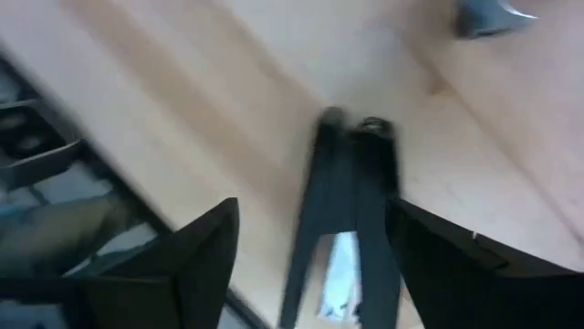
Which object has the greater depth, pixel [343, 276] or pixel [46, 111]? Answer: Pixel [46, 111].
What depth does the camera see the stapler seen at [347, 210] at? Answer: 15.2 centimeters.
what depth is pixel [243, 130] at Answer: 16.9 centimeters.
